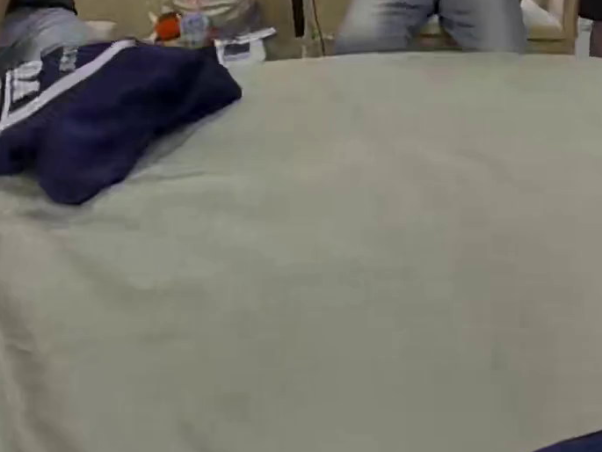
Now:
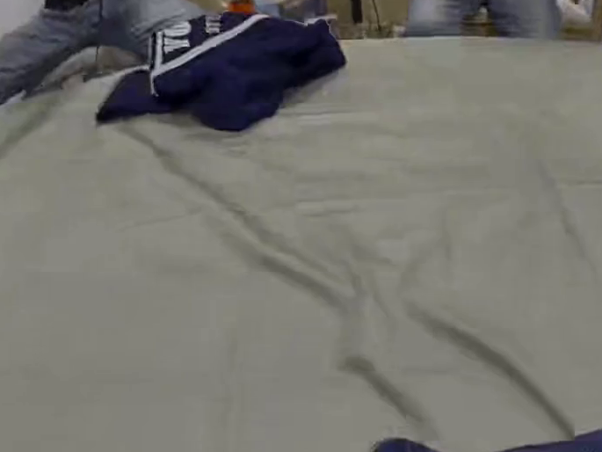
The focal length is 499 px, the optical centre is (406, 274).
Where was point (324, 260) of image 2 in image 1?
out of view
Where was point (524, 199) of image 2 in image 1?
[445, 336]
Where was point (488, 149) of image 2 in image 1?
[400, 236]
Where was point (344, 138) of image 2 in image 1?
[196, 221]
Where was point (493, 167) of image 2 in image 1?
[403, 271]
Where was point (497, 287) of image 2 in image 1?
out of view
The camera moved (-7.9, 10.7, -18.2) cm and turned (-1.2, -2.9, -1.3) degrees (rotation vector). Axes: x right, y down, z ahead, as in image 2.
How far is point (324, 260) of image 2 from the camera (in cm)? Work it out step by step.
Match in image 1: out of view, so can't triangulate
Depth by eye ≈ 41.6 cm
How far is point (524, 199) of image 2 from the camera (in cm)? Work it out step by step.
Match in image 1: (445, 336)
Lens distortion: small
Without the rotation = (445, 336) rotated by (1.2, 2.9, 1.3) degrees = (469, 327)
Shift in y = 327 - 199 = 128 px
Pixels from centre = 327 - 274 = 53 px
Depth = (focal length × move down - pixels from centre × move ahead) / shift = (499 × 10.7 - 53 × (-18.2)) / 128 = (5339.3 - (-964.6)) / 128 = 6303.9 / 128 = 49.2 cm
